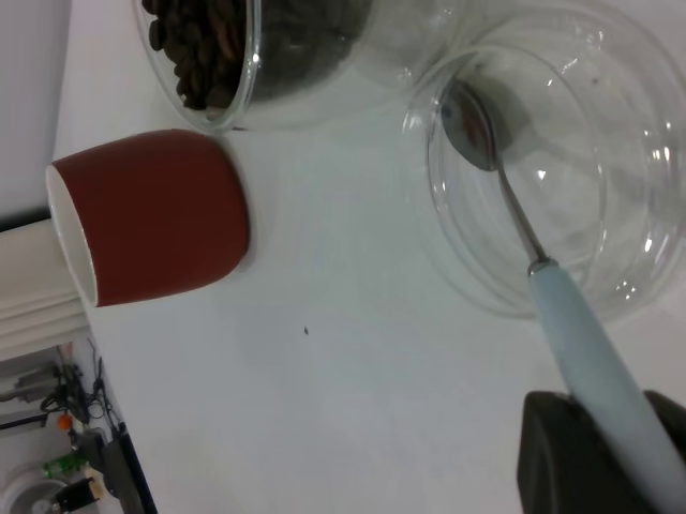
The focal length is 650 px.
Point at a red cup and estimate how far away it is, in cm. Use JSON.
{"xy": [148, 209], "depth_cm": 33.5}
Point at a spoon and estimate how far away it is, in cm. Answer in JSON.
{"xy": [598, 380], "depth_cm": 10.9}
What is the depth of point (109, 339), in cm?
83.9
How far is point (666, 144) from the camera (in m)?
0.158
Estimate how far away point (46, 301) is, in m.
0.953
